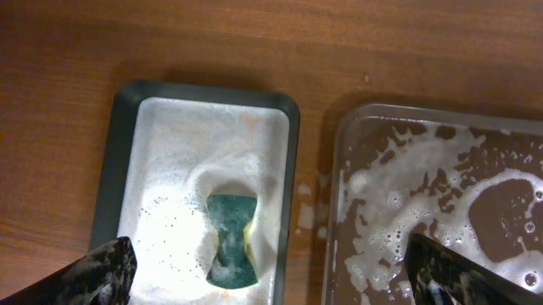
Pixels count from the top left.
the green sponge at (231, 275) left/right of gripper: left
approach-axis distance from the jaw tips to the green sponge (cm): 11.1
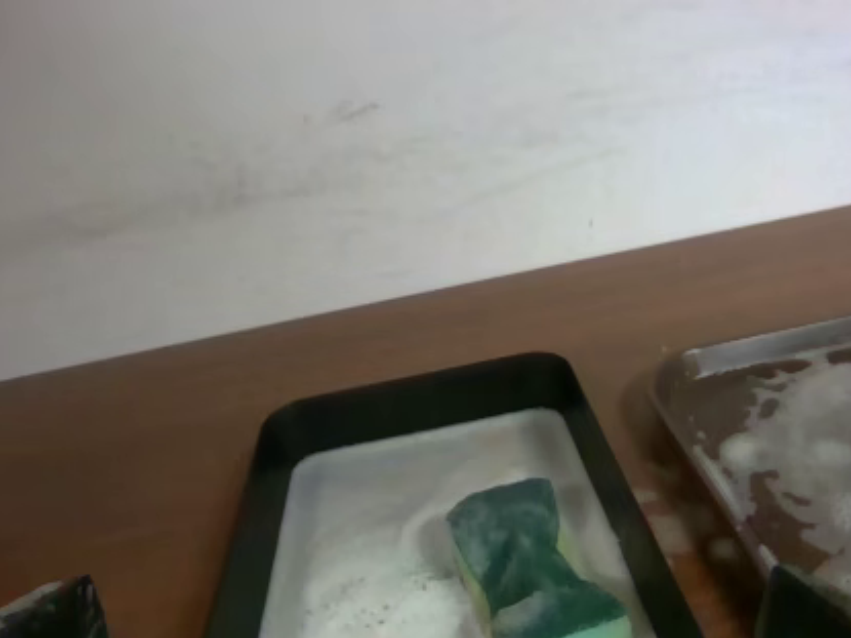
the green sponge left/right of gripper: right
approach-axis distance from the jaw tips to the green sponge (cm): 11.0
